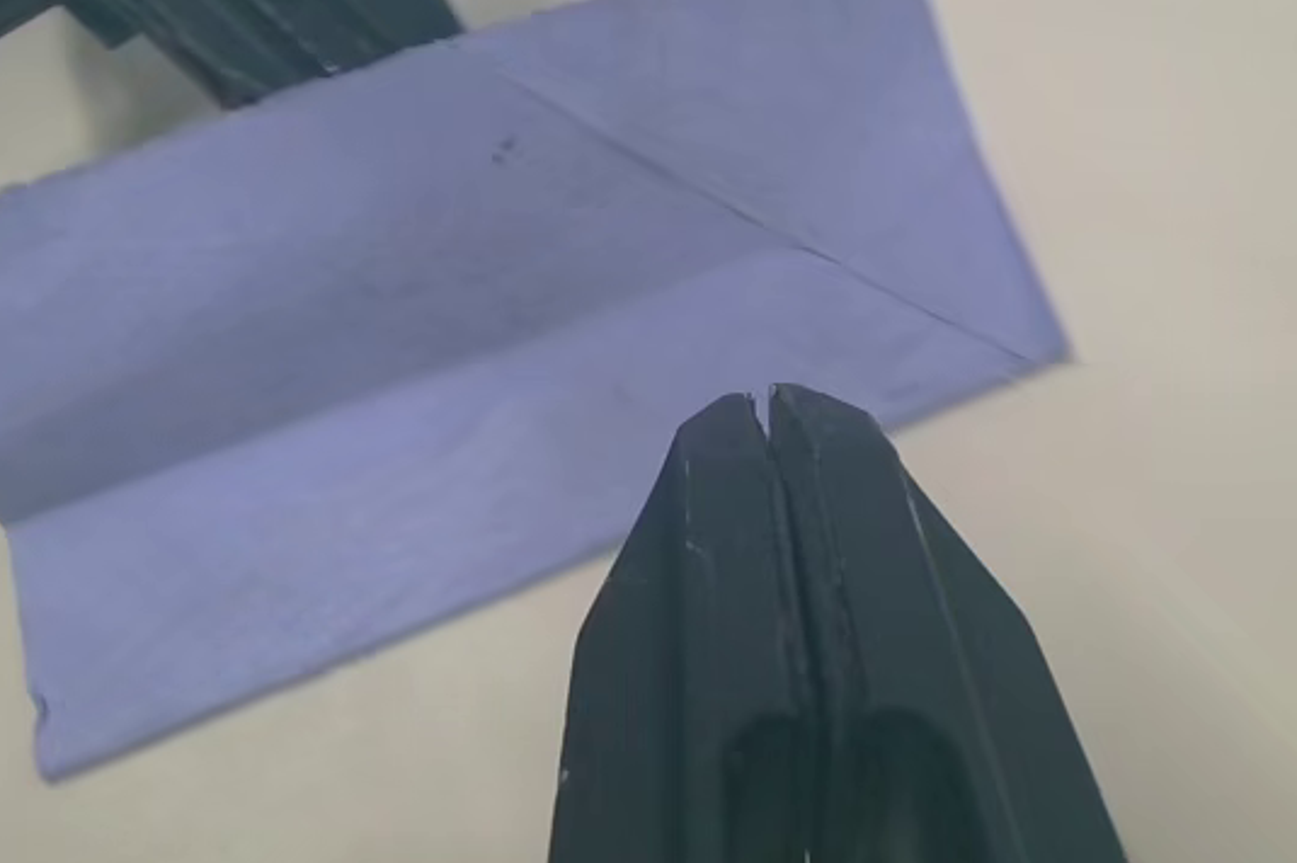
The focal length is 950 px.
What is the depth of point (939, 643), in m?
0.06
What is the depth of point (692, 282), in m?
0.13
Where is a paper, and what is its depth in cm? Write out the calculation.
Position in the image: (289, 379)
Endpoints: (370, 68), (557, 567)
Apparent size = √((557 − 370)² + (567 − 68)²) = 533 px
Physical size ≈ 6.5 cm
Depth = focal length × physical size ÷ apparent size = 950 × 6.5 ÷ 533 = 11.6 cm
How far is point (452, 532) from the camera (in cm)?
12.0
